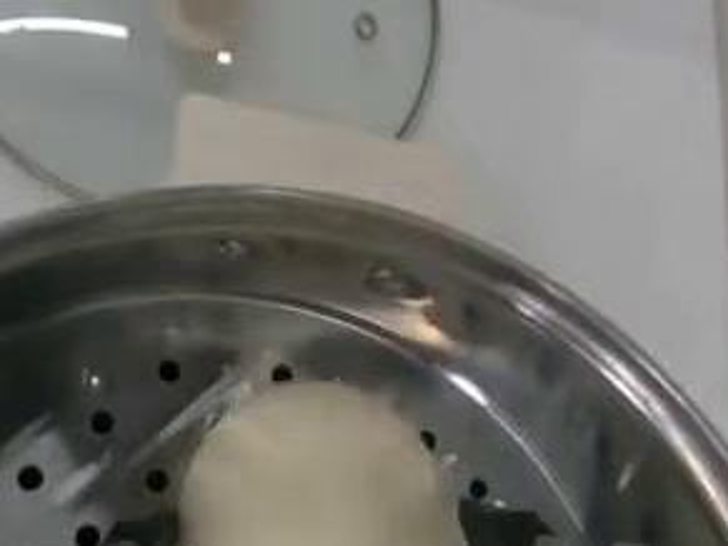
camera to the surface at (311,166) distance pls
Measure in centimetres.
Approximately 24.3 cm
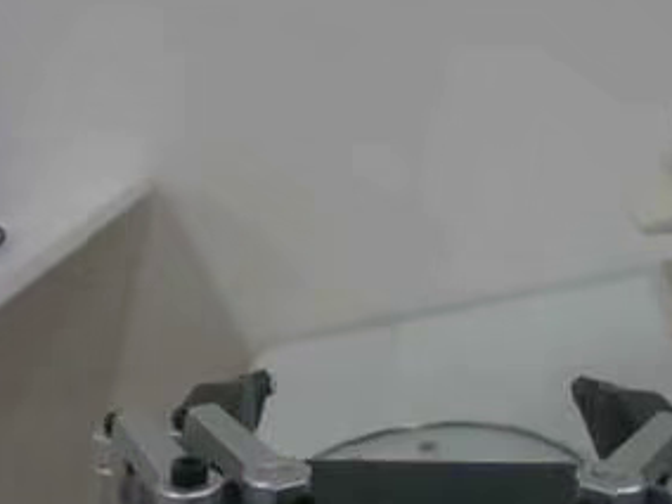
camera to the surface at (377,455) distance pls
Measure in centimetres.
Approximately 59.7 cm
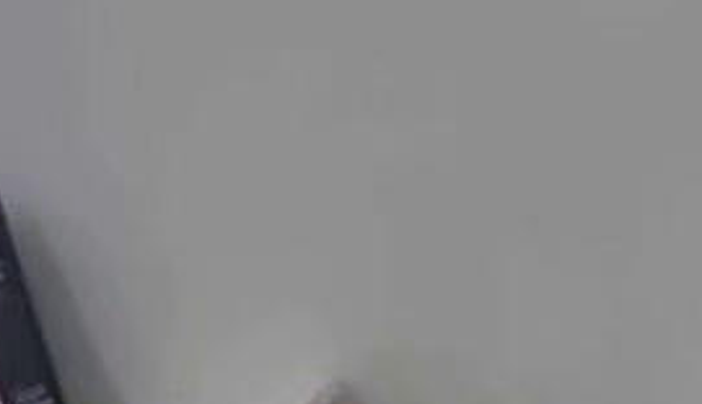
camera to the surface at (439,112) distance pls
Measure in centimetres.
Approximately 71.1 cm
